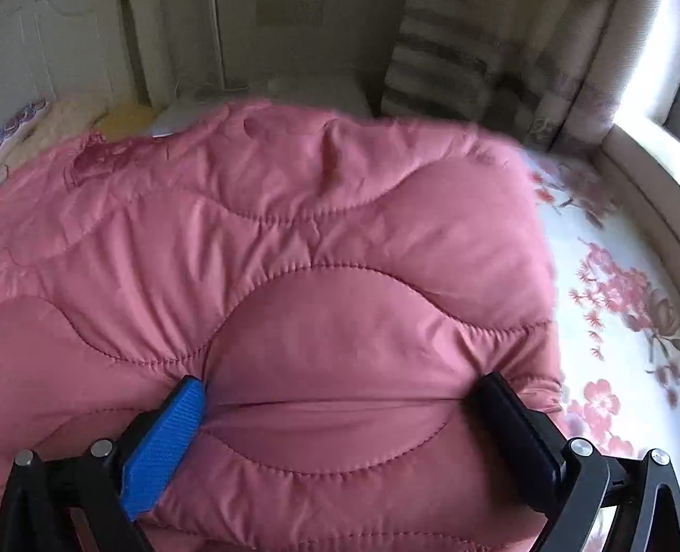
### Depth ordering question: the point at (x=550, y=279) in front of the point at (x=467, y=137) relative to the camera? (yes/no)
Yes

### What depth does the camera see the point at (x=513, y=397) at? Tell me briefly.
The depth is 82 mm.

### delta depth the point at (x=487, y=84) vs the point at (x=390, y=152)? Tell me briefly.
About 268 mm.

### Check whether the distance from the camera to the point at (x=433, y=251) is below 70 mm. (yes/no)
No

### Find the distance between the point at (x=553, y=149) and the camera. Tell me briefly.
About 277 mm.

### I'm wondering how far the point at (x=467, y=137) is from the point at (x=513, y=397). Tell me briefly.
Roughly 130 mm in a straight line.

